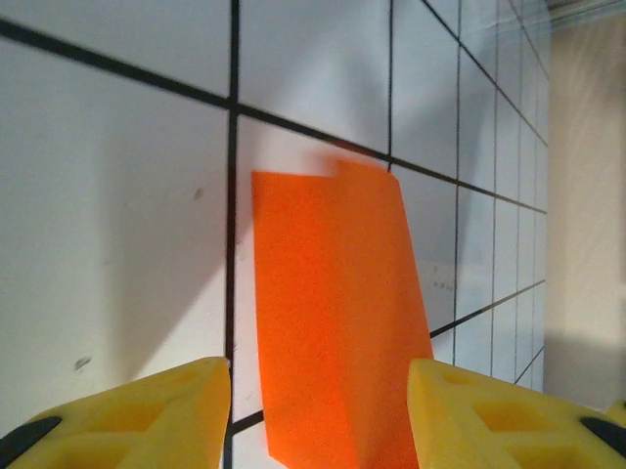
> Please determine whether the spot at (473, 412) is closer to the camera than the spot at (101, 55). (yes/no)
yes
> Depth order question: does the spot at (151, 373) come after the spot at (580, 191) going away from the camera? (yes/no)
no
> What is the depth value of the spot at (530, 98)?
472 mm
> What's the depth of the spot at (35, 406) in this frame?
79 mm
> Depth estimate for the spot at (388, 139), please.
194 mm
> what is distance between the spot at (580, 191) and the spot at (151, 373)
674 mm
